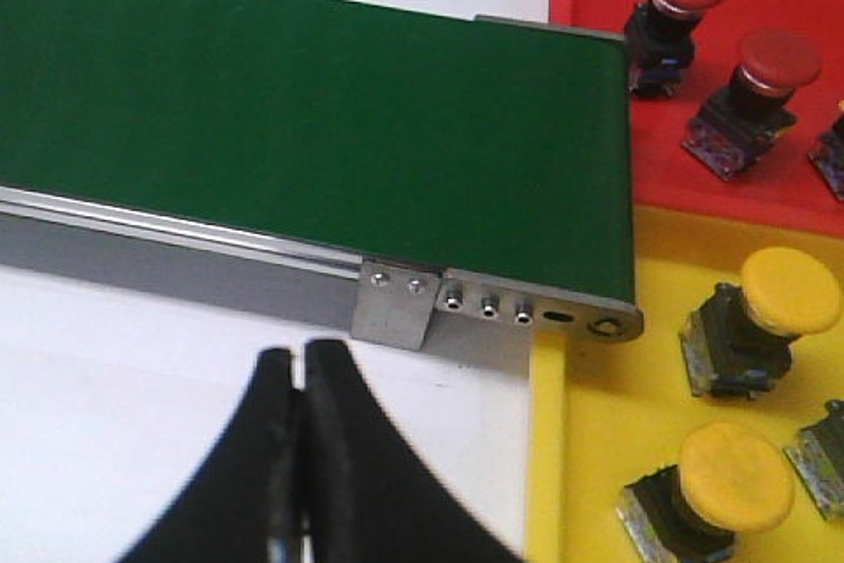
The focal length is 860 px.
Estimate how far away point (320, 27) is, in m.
0.433
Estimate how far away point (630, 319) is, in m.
0.346
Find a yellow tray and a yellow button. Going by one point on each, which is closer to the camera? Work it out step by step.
Yellow tray: pixel (614, 410), depth ~ 39.1 cm
Yellow button: pixel (795, 296), depth ~ 34.1 cm
Depths: 34.1 < 39.1
Closer: yellow button
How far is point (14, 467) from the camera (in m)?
0.370
